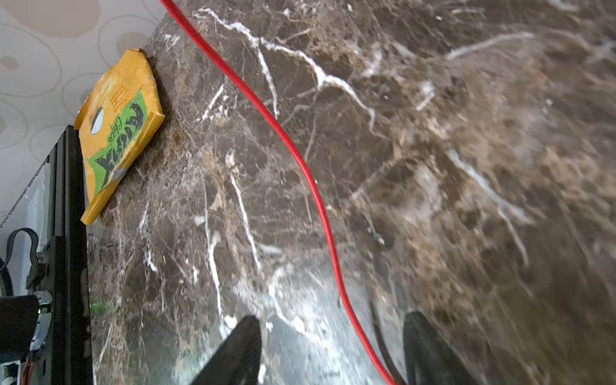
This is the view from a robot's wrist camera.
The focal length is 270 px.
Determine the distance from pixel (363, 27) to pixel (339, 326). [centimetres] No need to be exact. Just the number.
19
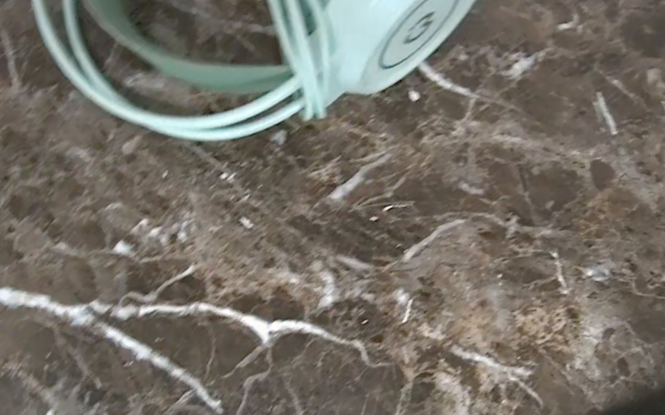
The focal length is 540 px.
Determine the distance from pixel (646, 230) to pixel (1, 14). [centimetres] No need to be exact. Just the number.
39
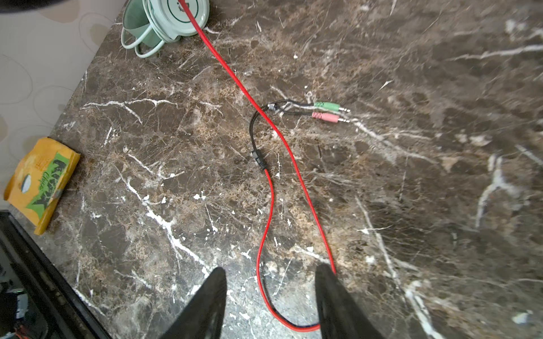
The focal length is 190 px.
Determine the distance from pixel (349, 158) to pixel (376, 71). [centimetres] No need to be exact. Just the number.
12
